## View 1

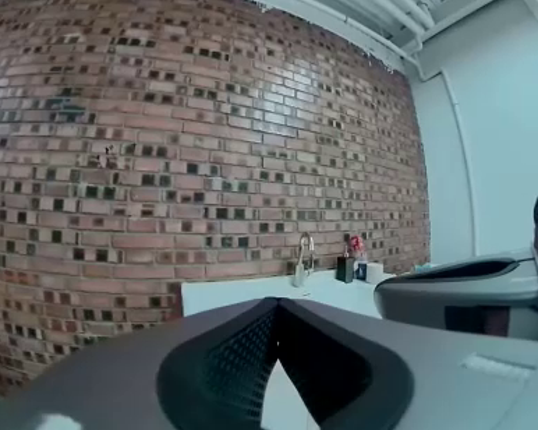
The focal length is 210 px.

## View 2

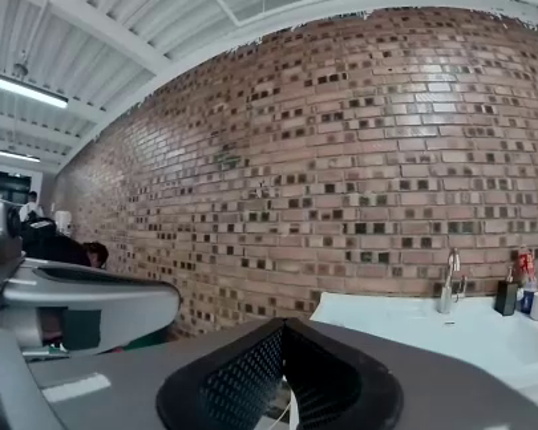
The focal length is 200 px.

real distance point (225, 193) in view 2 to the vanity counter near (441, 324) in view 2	1181 mm
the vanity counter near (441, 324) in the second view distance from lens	502 mm
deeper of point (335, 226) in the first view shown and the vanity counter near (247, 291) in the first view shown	Point (335, 226) in the first view shown
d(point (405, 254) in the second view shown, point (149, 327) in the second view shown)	874 mm
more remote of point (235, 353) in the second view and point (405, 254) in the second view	Point (405, 254) in the second view
